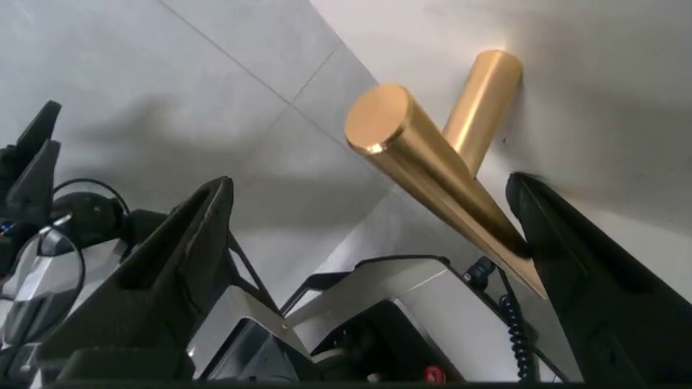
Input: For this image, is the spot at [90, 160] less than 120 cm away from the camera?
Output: yep
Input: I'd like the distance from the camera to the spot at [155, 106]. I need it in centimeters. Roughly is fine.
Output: ~57 cm
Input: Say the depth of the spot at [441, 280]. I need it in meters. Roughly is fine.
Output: ~0.54 m
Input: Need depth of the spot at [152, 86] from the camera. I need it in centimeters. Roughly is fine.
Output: ~55 cm
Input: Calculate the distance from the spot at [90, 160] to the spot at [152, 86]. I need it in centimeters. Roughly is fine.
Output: ~16 cm
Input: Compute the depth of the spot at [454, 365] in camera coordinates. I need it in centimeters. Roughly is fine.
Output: ~48 cm
